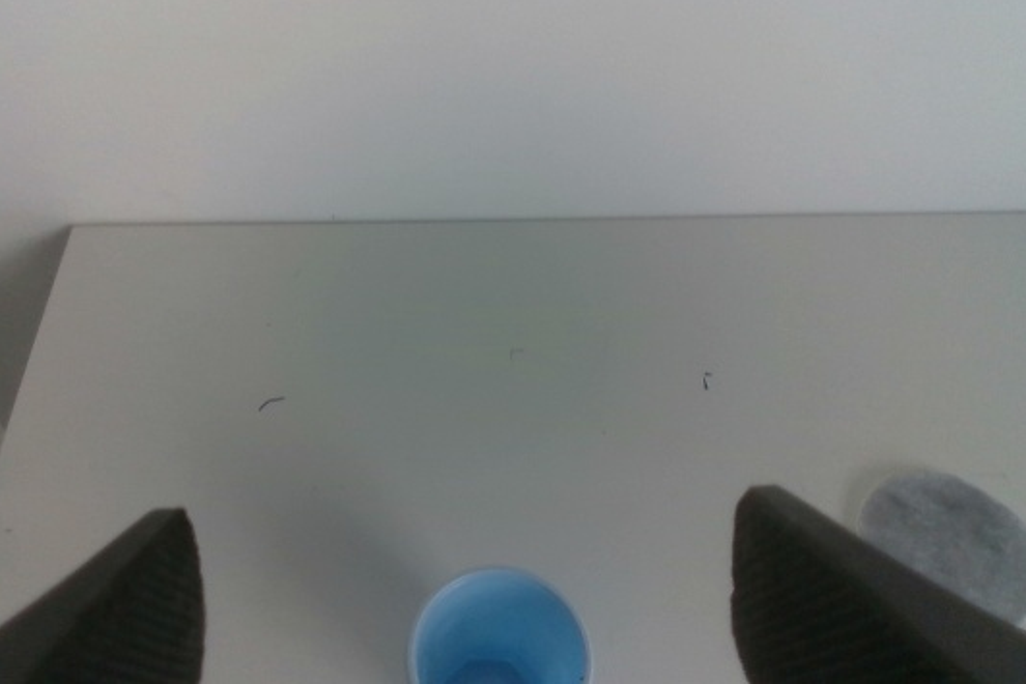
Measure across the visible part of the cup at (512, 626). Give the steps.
Real span ~ 6.6 cm
Opposite edges: (416, 626), (580, 626)
Span in pixels = 580 - 416 = 164 px
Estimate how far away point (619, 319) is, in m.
0.554
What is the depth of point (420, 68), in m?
0.508
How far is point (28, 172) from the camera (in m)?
0.558
